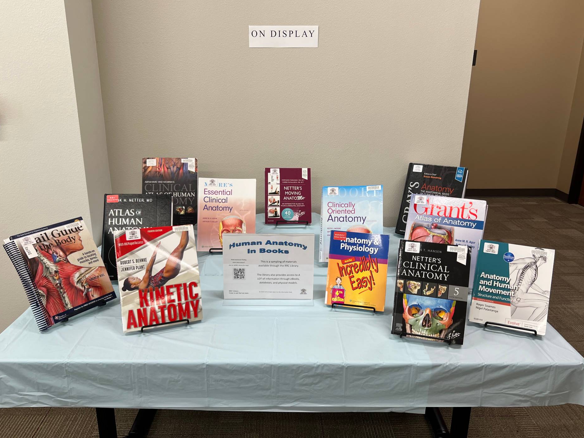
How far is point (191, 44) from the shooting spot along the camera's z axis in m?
1.94

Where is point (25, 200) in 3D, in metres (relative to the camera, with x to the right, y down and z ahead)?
(-1.08, -0.07, 1.72)

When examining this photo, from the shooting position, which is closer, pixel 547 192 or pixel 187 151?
pixel 187 151

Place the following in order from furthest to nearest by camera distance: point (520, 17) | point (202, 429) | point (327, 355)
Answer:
point (520, 17)
point (202, 429)
point (327, 355)

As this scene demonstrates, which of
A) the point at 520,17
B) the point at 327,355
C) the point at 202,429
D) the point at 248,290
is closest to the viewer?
the point at 327,355

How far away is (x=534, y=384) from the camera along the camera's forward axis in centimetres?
117

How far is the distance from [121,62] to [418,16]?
135 cm

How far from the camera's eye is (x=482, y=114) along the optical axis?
5.07 meters

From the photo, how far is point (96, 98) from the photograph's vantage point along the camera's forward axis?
1887 mm

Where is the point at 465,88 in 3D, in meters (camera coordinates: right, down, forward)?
(0.81, -0.61, 2.03)

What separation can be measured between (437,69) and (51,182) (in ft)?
5.74

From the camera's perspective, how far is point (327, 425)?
6.16 feet

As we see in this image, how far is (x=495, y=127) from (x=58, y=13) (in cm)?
484

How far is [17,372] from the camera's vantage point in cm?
113

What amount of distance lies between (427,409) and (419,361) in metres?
0.99

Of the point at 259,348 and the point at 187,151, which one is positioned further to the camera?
the point at 187,151

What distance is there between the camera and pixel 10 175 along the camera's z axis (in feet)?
5.55

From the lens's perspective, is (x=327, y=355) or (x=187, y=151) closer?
(x=327, y=355)

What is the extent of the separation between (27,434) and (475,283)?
187 cm

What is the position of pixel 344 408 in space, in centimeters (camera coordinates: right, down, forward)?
(14, 52, 119)

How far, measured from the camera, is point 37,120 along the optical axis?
164 centimetres

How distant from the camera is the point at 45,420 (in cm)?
186

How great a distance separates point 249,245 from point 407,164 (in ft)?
3.60
